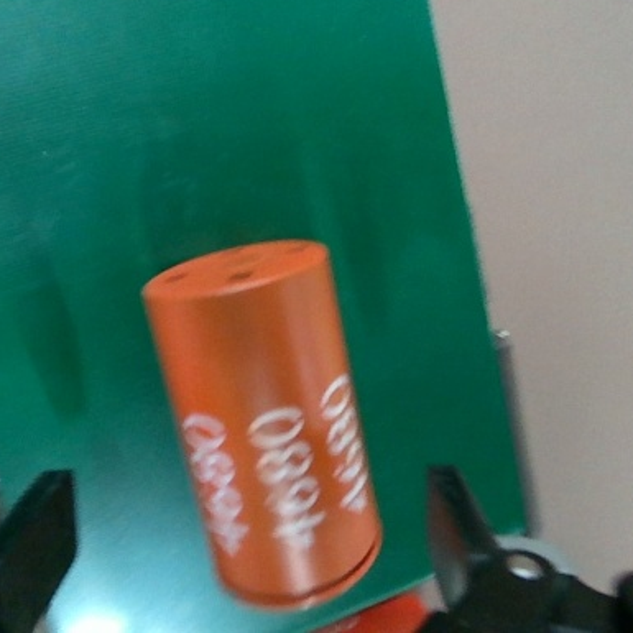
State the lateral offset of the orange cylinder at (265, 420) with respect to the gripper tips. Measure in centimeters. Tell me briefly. 0.4 centimeters to the right.
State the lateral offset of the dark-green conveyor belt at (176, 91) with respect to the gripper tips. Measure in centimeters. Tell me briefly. 2.0 centimeters to the left.
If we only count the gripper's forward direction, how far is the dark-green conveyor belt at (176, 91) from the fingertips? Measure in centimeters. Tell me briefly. Roughly 0.7 centimeters.
